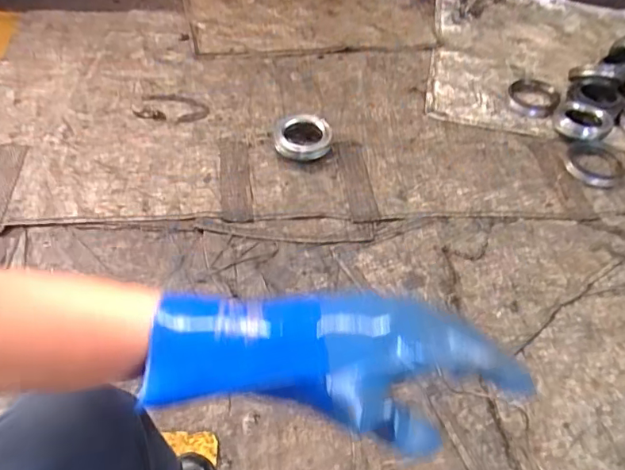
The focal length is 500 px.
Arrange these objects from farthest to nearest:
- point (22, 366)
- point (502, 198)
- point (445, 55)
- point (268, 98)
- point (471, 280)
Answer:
point (445, 55)
point (268, 98)
point (502, 198)
point (471, 280)
point (22, 366)

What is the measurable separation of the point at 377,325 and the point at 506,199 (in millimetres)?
1068

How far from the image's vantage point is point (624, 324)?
1053mm

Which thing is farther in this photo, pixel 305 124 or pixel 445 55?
pixel 445 55

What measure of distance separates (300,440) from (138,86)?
3.619 feet

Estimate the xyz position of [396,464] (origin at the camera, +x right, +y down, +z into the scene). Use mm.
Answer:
(146, 399, 851)

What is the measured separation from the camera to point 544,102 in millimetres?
1523

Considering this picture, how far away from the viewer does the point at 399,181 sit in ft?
4.194

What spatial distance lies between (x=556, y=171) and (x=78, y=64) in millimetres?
1371

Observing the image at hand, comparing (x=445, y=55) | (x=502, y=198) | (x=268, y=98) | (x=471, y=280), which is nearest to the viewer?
(x=471, y=280)

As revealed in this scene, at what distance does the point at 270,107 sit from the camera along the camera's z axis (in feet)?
4.709

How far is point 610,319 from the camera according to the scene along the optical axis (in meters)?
1.061

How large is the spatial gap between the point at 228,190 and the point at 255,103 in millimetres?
344

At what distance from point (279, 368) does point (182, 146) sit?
3.597 feet

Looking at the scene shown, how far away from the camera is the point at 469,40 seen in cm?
175.4

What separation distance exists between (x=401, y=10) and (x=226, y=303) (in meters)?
1.801

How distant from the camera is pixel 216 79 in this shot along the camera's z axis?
4.848 ft

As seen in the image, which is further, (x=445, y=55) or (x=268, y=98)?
(x=445, y=55)

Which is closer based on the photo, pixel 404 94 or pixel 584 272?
pixel 584 272

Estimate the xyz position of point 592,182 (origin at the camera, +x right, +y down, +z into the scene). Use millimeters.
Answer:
(725, -135, 1330)

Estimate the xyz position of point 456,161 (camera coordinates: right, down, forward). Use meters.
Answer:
(0.380, -0.192, 1.350)

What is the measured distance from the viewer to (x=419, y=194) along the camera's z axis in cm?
125.9

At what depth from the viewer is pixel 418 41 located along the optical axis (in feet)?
5.700
